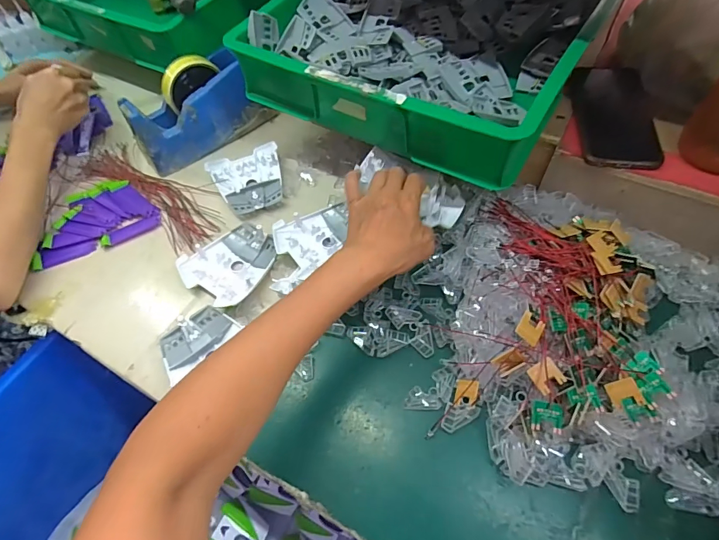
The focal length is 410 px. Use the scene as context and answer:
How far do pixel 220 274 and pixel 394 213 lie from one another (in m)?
0.236

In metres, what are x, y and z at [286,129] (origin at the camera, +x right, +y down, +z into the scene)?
(-0.112, -0.218, 0.637)

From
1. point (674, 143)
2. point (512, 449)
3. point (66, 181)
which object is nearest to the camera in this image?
point (512, 449)

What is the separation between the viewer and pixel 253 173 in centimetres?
59.0

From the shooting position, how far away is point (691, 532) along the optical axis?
342 millimetres

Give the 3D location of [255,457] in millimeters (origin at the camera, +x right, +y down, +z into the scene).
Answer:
(-100, 180, 394)

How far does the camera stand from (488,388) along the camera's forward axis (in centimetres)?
39.7

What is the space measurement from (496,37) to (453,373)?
434 millimetres

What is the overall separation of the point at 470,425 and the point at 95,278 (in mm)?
479

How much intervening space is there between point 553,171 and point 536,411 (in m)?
0.277

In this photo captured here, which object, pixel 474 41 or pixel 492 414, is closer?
pixel 492 414

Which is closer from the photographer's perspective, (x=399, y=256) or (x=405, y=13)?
(x=399, y=256)

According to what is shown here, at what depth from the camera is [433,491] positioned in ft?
1.219

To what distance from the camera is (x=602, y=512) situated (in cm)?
35.2

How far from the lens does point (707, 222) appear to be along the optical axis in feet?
1.476

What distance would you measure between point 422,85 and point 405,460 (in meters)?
0.409

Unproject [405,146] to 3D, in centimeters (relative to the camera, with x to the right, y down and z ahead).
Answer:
(5.1, -13.5, 45.1)

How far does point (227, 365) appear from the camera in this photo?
0.285 metres

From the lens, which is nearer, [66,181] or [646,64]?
[646,64]

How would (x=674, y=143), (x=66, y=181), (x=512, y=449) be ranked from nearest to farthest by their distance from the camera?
(x=512, y=449), (x=674, y=143), (x=66, y=181)

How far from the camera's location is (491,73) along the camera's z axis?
0.509 m

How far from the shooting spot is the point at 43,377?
0.542 m

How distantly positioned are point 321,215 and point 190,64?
0.286 m
